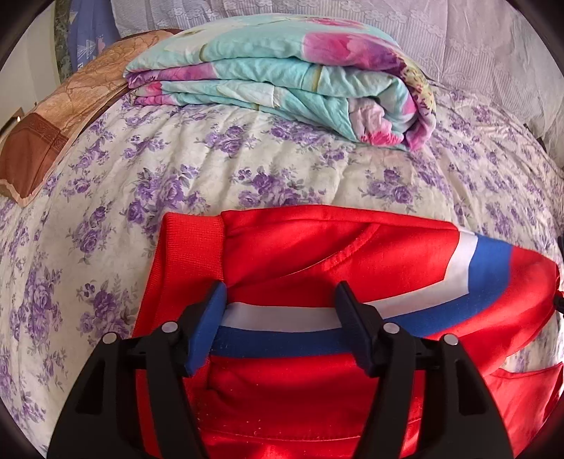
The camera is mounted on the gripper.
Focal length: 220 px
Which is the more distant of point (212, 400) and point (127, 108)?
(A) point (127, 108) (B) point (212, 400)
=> A
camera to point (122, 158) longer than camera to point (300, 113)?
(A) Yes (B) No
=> B
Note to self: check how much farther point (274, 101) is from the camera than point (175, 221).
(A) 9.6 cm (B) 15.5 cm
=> A
